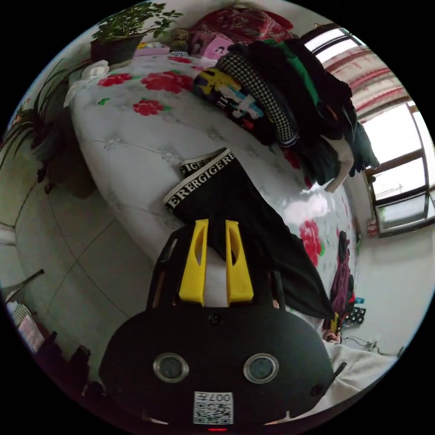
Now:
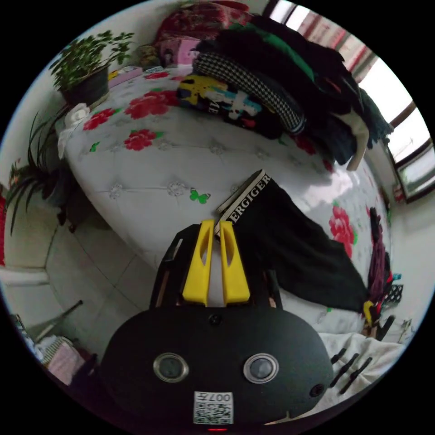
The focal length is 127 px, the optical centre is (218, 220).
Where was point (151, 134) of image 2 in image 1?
[160, 106]
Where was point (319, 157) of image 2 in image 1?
[302, 172]
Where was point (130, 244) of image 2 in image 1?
[109, 197]
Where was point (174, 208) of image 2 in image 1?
[163, 171]
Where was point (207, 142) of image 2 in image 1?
[207, 128]
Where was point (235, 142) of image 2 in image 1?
[232, 136]
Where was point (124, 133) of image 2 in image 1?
[135, 98]
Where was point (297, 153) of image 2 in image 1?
[282, 163]
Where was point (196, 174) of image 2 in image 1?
[191, 150]
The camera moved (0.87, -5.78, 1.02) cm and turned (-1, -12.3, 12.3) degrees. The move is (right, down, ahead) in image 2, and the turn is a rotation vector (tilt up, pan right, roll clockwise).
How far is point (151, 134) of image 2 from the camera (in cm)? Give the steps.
Match in image 1: (160, 106)
Lens distortion: too large to triangulate
Depth ≈ 27.7 cm
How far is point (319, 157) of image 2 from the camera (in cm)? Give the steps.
Match in image 1: (302, 172)
Lens distortion: too large to triangulate
Depth ≈ 43.2 cm
